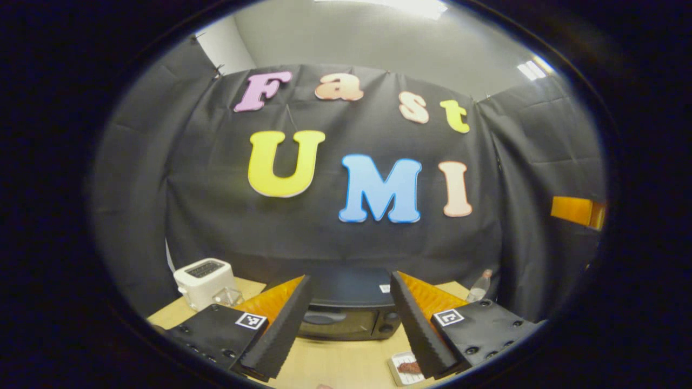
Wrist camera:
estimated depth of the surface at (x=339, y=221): 0.690m.
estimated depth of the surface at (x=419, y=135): 0.741m.
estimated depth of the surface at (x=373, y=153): 0.723m.
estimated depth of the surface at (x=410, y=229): 0.706m.
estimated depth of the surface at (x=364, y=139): 0.722m.
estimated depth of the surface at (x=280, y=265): 0.642m.
